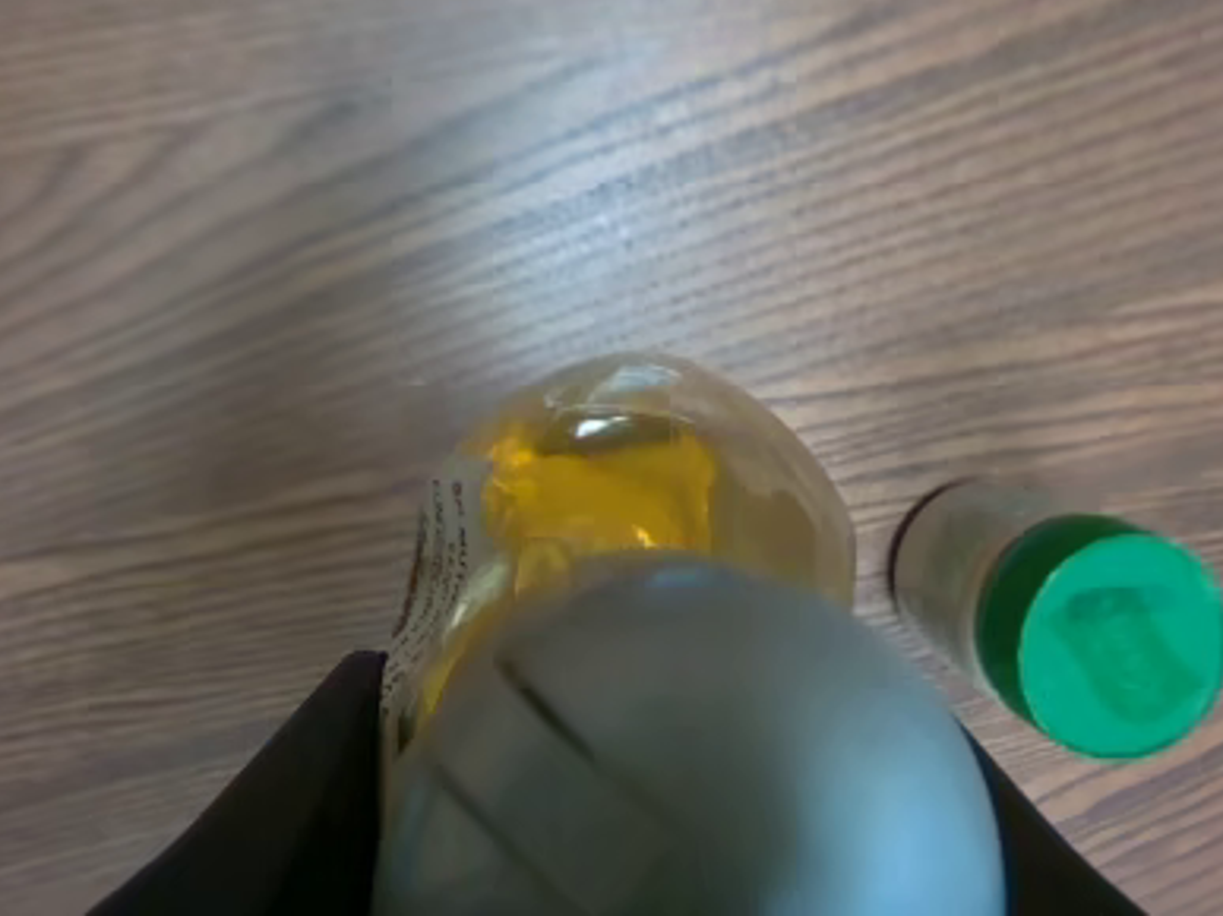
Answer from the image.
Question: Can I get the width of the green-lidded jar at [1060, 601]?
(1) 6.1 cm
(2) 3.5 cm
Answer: (1)

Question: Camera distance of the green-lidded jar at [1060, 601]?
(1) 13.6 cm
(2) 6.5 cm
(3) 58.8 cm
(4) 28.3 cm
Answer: (4)

